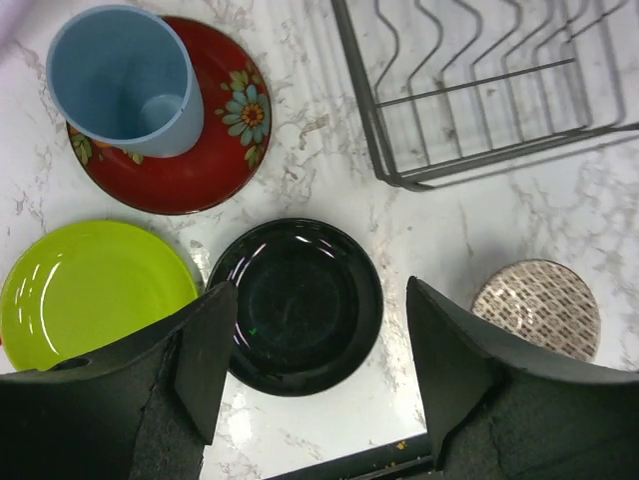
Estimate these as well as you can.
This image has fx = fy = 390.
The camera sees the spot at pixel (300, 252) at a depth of 338 millimeters.
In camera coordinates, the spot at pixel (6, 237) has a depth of 315 millimeters.
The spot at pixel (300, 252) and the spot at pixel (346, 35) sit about 198 millimeters from each other.
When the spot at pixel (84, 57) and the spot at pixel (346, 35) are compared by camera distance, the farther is the spot at pixel (346, 35).
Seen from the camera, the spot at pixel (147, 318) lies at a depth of 325 millimeters.
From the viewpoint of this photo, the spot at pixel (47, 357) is 311 millimeters away.
